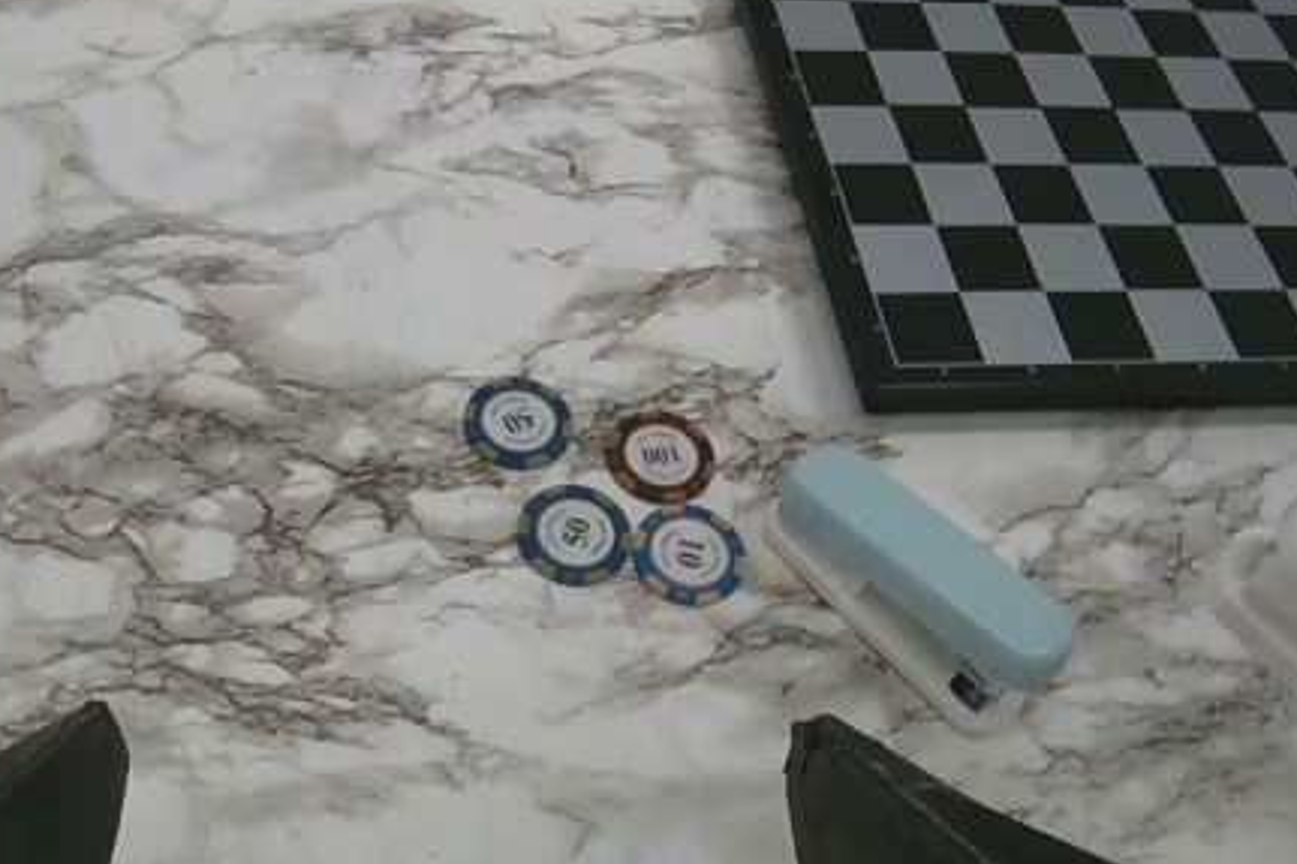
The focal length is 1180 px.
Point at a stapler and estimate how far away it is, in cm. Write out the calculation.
Location: (979, 639)
Edge pixels: (794, 463), (1034, 691)
Size in pixels = √((1034 − 794)² + (691 − 463)²) = 331 px
Real size ≈ 10.3 cm
Distance = focal length × real size / size in pixels = 1180 × 10.3 / 331 = 36.7 cm
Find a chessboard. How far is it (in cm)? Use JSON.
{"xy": [1111, 161], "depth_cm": 50.4}
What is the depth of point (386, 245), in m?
0.467
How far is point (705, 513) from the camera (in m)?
0.417
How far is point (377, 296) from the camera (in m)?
0.454
